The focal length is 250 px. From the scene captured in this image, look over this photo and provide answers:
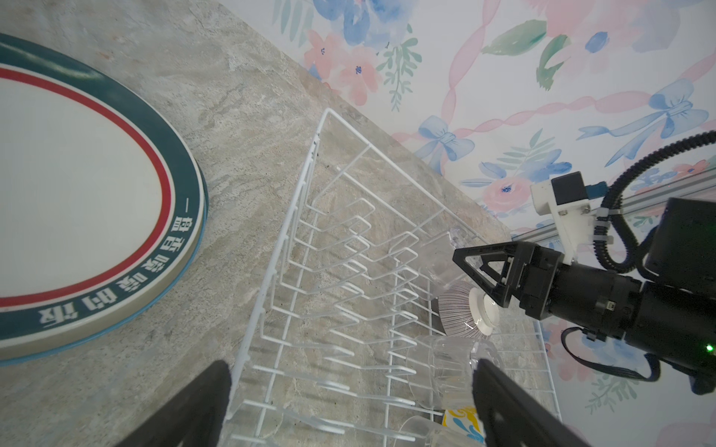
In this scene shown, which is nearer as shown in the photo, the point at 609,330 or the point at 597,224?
the point at 609,330

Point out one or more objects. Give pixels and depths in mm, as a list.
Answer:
- teal-rimmed plate (77, 193): 184 mm

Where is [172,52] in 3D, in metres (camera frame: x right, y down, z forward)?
(-0.219, -0.201, 0.303)

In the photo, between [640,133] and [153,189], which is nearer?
[153,189]

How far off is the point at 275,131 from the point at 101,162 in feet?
0.658

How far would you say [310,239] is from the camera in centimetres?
32.4

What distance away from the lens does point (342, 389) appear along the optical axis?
283 mm

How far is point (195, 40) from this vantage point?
0.329 m

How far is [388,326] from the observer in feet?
1.204

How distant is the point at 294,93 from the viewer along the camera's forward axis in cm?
41.1

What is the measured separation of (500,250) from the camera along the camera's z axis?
0.897 feet

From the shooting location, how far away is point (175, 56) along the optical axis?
0.305m

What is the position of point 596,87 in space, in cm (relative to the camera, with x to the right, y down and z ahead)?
(44.1, -24.1, 45.1)

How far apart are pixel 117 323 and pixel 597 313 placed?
1.274ft

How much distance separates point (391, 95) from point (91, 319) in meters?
0.506

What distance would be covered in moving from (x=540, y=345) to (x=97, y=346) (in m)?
0.869

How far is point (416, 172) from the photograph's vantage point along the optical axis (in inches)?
22.59

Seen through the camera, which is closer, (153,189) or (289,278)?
(153,189)
